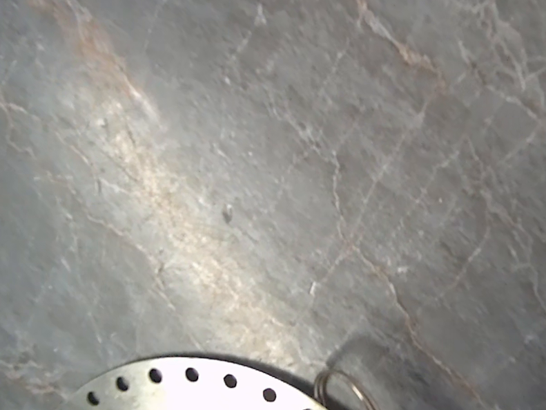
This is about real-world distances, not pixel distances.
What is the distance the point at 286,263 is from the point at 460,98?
5.7cm

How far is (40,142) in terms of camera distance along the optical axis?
0.14m

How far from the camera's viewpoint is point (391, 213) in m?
0.11

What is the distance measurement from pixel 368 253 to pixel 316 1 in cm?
5.7

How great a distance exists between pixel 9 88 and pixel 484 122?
126 mm

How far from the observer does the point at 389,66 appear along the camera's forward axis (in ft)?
0.34

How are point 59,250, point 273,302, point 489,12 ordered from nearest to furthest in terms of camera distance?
point 489,12 → point 273,302 → point 59,250

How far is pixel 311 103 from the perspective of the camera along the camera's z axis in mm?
113

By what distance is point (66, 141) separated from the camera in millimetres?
141

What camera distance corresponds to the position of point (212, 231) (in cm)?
12.8

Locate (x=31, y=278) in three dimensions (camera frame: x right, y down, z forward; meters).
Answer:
(-0.067, 0.020, 0.152)

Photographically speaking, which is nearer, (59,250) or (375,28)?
(375,28)

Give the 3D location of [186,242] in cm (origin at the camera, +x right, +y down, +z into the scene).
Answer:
(-2.1, 0.9, 13.1)

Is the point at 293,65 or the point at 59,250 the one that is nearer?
the point at 293,65

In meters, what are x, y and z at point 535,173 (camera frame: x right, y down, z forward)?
(0.059, -0.007, 0.095)

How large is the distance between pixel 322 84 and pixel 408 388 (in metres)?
0.07

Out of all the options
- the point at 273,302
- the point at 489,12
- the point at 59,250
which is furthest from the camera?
the point at 59,250

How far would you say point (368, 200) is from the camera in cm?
11.1

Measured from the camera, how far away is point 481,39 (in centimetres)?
9.6

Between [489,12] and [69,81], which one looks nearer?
[489,12]

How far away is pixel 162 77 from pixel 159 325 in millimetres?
63

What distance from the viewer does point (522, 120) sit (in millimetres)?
95

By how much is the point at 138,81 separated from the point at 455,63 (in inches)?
3.14
